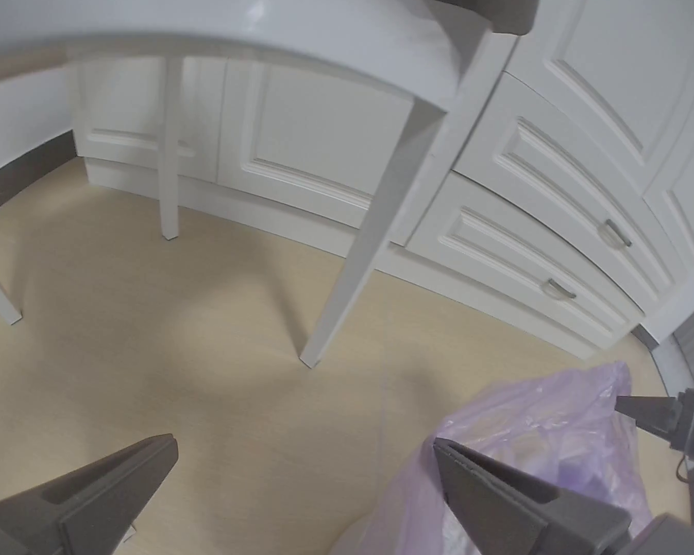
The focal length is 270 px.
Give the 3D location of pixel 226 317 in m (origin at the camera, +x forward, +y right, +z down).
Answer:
(0.385, -0.187, 0.060)

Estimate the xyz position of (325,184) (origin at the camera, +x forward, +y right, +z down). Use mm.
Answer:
(487, -36, -174)

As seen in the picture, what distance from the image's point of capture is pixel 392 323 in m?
0.515

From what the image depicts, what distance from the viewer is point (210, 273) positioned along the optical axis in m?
0.436

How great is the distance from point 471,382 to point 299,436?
0.352m

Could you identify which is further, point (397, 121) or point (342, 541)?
point (397, 121)

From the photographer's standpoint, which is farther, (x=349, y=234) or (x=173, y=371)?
(x=349, y=234)

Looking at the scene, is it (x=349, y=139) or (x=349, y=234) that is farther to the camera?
(x=349, y=234)

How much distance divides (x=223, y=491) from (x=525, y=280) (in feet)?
2.272

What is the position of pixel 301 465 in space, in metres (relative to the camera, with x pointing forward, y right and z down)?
(0.275, -0.048, 0.230)

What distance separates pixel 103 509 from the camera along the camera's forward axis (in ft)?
0.103

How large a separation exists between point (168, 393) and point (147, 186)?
49.6 centimetres

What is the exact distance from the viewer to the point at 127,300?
1.088 ft

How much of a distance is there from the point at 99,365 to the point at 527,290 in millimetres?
835

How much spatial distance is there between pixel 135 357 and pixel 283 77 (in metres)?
0.477

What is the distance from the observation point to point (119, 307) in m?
0.319

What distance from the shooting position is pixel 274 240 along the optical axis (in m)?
0.564

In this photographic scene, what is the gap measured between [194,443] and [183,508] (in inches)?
3.07

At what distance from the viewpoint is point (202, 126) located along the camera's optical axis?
16.25 inches

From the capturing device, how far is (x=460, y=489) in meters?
0.068

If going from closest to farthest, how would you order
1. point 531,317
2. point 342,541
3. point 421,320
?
1. point 342,541
2. point 421,320
3. point 531,317

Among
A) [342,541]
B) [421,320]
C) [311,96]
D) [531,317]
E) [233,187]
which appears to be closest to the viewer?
[342,541]

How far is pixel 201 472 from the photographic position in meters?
0.222
